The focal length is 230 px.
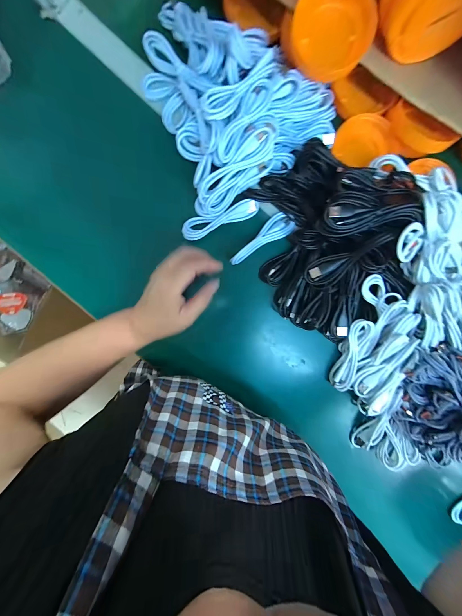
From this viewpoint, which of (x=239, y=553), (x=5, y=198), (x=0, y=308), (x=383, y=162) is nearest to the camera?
(x=239, y=553)

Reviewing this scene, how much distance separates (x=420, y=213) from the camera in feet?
0.846

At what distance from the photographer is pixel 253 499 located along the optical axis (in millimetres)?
196

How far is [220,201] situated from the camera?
1.053 ft

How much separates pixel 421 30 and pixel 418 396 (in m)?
0.449

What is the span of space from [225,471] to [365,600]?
0.416 feet

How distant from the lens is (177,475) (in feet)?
0.578

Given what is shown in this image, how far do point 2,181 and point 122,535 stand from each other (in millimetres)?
560

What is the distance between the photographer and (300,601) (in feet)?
0.497

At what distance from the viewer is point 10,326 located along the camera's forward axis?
644 millimetres

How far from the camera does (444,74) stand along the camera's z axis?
33.5 centimetres

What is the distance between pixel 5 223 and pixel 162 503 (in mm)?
545

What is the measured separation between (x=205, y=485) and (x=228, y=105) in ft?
1.334

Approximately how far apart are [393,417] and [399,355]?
0.371 ft

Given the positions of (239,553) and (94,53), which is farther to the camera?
(94,53)

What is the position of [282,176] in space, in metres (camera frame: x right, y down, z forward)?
(0.074, -0.189, 0.323)

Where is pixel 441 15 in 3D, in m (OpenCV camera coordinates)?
(0.225, -0.313, 0.241)

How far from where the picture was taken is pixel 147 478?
0.163m

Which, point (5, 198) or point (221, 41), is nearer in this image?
point (221, 41)

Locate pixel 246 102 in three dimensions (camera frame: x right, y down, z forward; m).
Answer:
(0.020, -0.259, 0.284)

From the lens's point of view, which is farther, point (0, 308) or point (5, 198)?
point (0, 308)

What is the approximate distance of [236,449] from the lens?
0.224 m

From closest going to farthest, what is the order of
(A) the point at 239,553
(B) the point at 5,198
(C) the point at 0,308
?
(A) the point at 239,553 → (B) the point at 5,198 → (C) the point at 0,308
